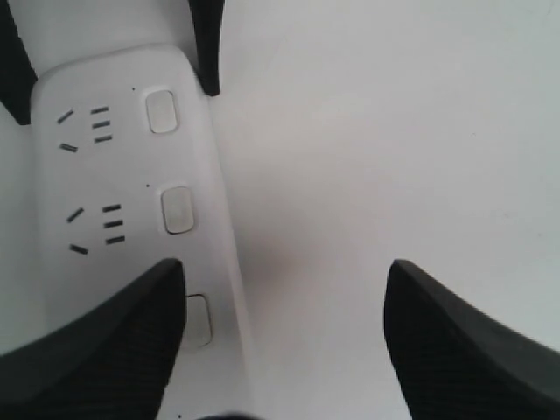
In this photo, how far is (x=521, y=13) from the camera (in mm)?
202

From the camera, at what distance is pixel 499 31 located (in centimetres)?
20.1

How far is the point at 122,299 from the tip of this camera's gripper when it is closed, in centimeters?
4.6

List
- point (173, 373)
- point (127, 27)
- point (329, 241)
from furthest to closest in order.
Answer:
point (127, 27), point (329, 241), point (173, 373)

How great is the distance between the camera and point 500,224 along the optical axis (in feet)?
0.602

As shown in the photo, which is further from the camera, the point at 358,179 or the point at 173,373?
the point at 358,179

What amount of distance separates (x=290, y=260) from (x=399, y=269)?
0.080 m

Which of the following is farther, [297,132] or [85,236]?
[297,132]

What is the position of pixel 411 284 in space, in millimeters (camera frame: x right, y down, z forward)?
(31, 21, 101)

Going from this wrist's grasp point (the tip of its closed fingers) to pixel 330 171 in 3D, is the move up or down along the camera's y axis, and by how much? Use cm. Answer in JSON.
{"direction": "up", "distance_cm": 4.4}

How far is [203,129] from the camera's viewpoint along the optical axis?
0.179 m

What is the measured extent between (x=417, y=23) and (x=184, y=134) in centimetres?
12.2

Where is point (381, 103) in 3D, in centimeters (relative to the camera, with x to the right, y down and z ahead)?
(4.7, -4.1, 19.8)

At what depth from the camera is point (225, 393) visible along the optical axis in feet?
0.506

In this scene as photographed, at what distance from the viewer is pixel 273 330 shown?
0.589 ft

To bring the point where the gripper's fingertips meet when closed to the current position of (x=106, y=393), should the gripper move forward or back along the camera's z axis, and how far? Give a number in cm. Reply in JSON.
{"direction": "back", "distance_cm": 4.9}

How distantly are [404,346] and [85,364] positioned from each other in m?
0.072

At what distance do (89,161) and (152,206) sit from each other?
1.28 inches

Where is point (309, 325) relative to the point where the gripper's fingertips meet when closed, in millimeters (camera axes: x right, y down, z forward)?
(11, 21, 59)

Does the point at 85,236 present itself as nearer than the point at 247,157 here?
Yes

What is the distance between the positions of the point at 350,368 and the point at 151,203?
10.3cm

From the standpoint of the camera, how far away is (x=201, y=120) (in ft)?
0.593

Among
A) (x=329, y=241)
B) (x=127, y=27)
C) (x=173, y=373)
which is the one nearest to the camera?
(x=173, y=373)

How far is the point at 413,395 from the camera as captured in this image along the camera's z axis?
0.100 m

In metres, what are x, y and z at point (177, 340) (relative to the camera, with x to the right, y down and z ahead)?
(-0.027, 0.039, 0.113)

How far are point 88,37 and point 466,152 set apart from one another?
186mm

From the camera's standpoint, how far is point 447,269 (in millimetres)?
181
